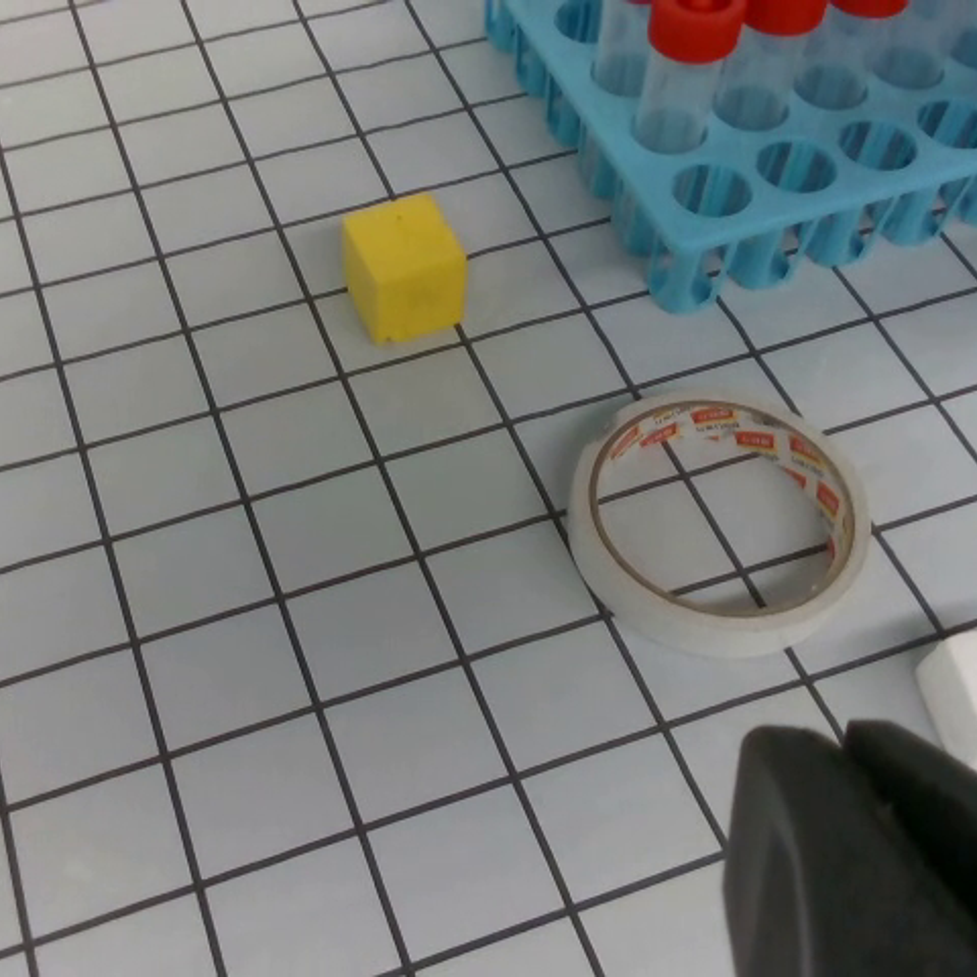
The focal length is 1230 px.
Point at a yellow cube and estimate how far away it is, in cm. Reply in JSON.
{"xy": [406, 263], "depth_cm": 44.4}
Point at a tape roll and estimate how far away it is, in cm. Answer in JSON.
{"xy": [772, 432], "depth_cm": 42.1}
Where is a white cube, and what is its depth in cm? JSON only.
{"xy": [961, 676], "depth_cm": 36.6}
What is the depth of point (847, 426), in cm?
44.2
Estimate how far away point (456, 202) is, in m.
0.513
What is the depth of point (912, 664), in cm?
38.9
